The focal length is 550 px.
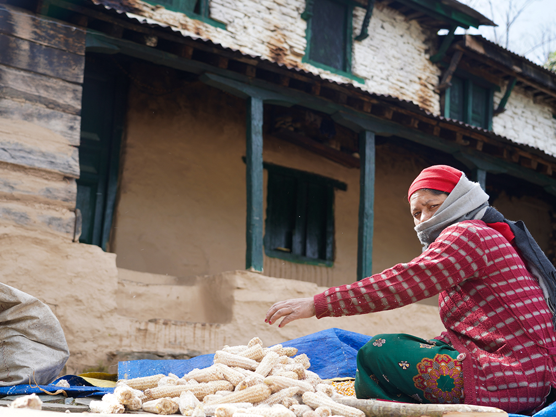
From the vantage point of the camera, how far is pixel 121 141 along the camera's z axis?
7.23 meters

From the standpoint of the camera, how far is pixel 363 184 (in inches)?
278

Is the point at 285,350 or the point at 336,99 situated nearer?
the point at 285,350

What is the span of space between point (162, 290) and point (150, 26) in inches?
111

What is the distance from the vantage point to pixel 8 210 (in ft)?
15.6

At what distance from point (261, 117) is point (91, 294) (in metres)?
2.75

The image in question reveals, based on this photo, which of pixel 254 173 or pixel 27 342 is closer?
pixel 27 342

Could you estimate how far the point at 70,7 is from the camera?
5364mm

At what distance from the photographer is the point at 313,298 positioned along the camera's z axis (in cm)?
244

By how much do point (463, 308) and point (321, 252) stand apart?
625 cm

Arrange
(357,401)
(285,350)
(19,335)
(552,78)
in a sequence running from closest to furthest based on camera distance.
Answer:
(357,401) → (19,335) → (285,350) → (552,78)

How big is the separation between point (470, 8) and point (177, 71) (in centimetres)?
561

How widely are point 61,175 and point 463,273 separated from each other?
392 cm

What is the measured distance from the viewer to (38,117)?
5.11 m

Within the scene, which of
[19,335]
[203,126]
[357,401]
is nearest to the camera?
[357,401]

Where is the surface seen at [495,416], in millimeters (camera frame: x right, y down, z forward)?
(769, 736, 1940)

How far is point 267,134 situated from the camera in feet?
27.2

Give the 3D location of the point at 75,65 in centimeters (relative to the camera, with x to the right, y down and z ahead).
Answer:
(-196, -138, 545)

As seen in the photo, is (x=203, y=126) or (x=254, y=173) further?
(x=203, y=126)

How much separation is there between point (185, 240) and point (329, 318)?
7.80 ft

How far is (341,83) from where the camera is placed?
6.66 meters

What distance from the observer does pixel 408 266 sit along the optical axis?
7.74ft

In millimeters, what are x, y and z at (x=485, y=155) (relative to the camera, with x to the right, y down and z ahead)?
(3088, -793, 8196)
